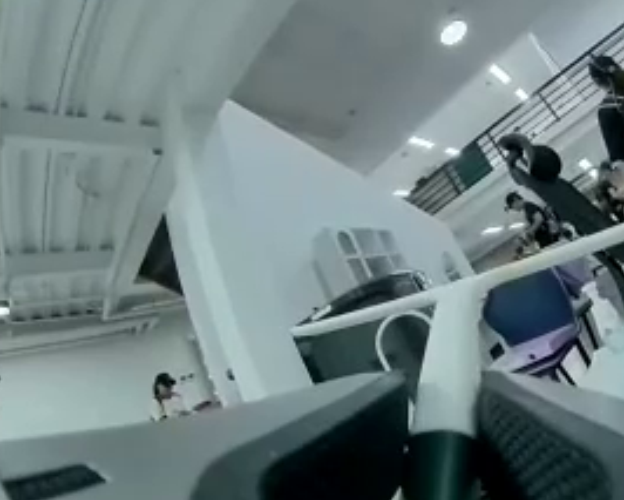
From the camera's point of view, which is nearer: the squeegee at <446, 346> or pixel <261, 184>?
Closer: the squeegee at <446, 346>
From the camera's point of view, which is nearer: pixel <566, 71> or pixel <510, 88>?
Closer: pixel <566, 71>
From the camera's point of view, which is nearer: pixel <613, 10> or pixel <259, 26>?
Closer: pixel <259, 26>
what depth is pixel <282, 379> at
Around 1.55 meters.
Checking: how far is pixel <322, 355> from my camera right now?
The depth is 1.64 meters.
